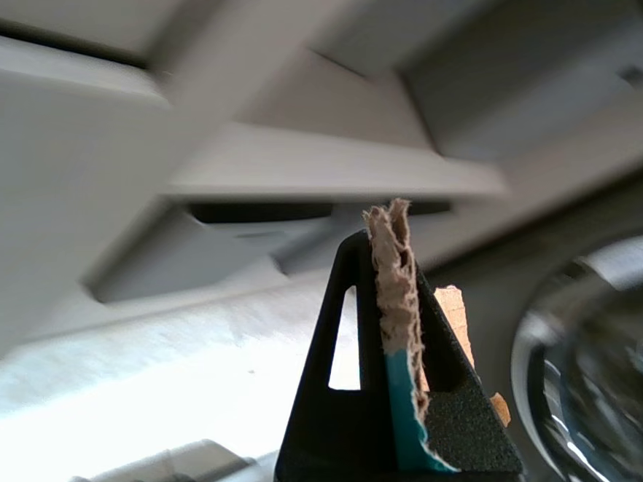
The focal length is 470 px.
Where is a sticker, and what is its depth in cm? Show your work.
Position in the image: (630, 263)
Edges: (622, 240), (635, 283)
Size in pixels = √((635 − 622)² + (283 − 240)²) = 45 px
Physical size ≈ 7.4 cm
Distance = focal length × physical size ÷ size in pixels = 470 × 7.4 ÷ 45 = 77.3 cm
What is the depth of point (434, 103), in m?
0.692
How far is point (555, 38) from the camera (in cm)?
57.2
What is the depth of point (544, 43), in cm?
58.2
